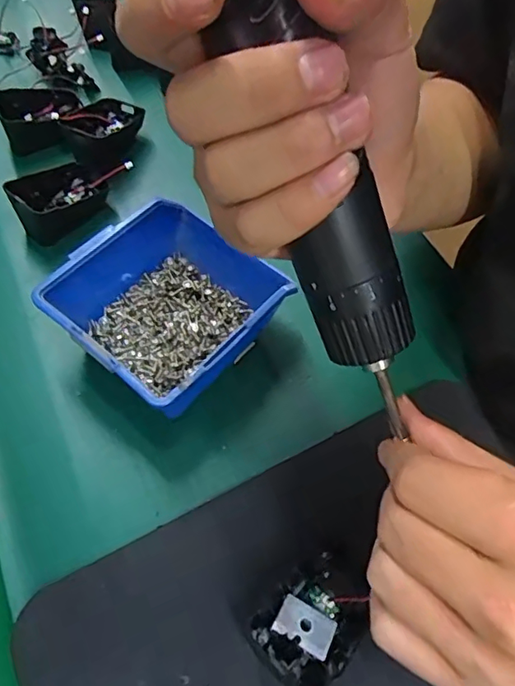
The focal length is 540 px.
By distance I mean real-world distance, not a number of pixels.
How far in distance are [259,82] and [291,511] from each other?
0.24m

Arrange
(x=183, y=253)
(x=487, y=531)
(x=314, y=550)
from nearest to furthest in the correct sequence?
(x=487, y=531) → (x=314, y=550) → (x=183, y=253)

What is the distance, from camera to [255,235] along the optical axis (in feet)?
0.56

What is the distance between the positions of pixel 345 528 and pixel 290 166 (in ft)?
0.72

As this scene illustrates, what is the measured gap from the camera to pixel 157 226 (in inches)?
14.13

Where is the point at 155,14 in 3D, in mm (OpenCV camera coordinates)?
(-26, -82, 135)

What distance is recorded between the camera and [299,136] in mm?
149

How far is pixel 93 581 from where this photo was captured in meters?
0.29

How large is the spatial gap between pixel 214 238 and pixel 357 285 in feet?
0.66

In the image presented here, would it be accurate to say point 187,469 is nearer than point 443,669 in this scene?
No

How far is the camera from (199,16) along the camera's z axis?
132mm

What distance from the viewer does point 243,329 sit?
30.4 centimetres

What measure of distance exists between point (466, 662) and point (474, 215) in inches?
9.01

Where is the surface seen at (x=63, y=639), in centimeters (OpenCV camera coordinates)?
(-9.8, 15.0, 27.4)

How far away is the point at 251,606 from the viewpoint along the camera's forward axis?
11.27 inches

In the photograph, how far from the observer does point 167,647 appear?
275 millimetres

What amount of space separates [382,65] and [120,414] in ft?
0.82

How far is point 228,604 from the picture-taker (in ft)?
0.94

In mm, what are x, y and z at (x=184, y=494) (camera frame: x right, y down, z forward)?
(-43, 89, 316)

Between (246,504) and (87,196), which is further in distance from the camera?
(87,196)

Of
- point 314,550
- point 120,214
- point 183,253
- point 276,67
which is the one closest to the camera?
point 276,67

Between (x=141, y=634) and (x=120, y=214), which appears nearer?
(x=141, y=634)

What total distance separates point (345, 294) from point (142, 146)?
1.140ft
